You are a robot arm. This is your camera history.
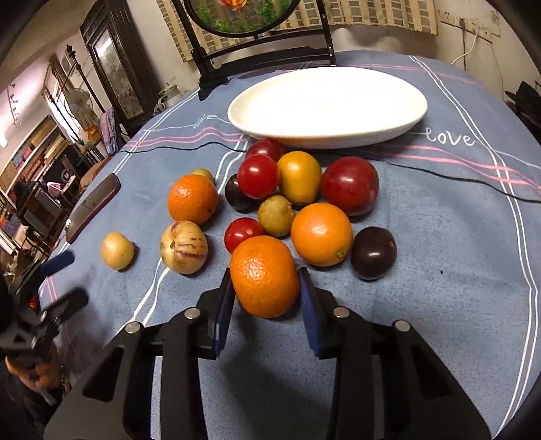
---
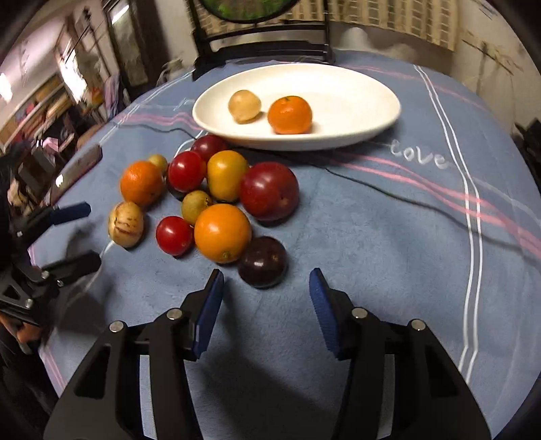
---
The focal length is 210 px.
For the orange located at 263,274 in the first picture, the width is 3.1 centimeters.
